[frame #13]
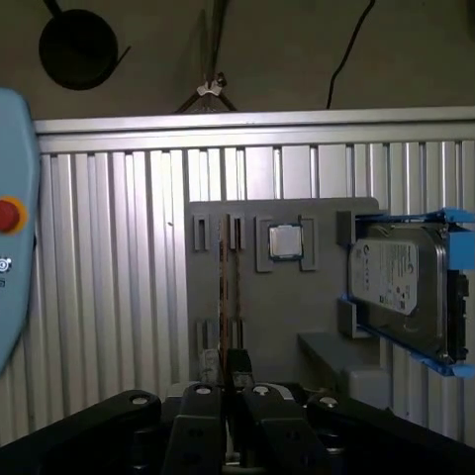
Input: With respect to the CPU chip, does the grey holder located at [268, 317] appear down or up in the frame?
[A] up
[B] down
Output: B
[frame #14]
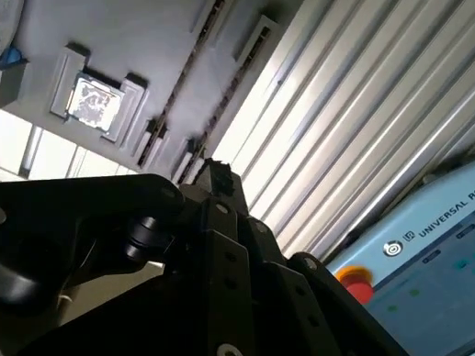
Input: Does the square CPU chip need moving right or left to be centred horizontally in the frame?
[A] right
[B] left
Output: A
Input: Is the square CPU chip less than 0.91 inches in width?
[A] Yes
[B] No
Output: B
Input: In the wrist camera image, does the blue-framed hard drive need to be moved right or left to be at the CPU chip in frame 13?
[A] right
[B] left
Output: B
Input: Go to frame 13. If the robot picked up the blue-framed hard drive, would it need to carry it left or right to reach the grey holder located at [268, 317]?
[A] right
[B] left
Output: B
